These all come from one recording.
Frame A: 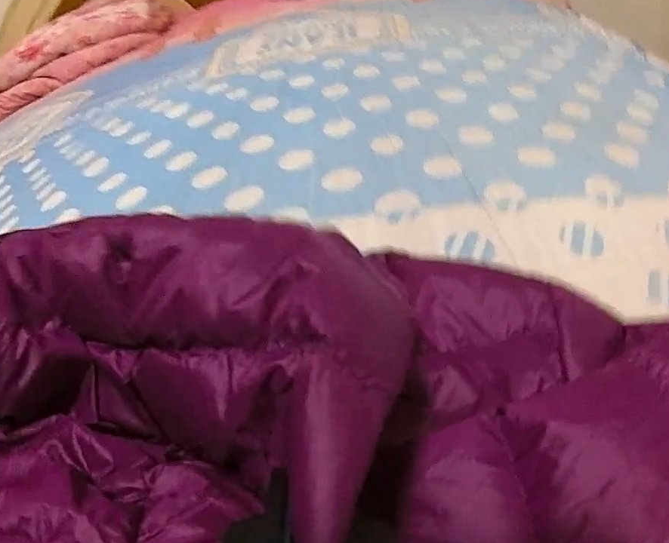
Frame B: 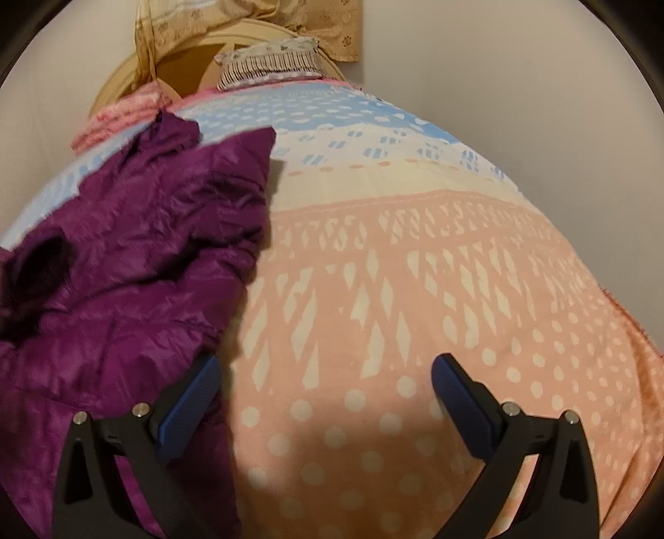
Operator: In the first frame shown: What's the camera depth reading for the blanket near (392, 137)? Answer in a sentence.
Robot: The depth is 37.2 cm.
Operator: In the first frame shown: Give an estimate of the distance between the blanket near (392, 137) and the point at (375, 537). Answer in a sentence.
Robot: I get 33.6 cm.
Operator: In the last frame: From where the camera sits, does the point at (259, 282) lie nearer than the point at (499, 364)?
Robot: no
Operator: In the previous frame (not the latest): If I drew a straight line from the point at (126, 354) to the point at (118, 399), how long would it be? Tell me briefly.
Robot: Close to 1.7 cm.
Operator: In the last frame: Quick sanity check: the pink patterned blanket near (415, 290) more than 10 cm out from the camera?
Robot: yes
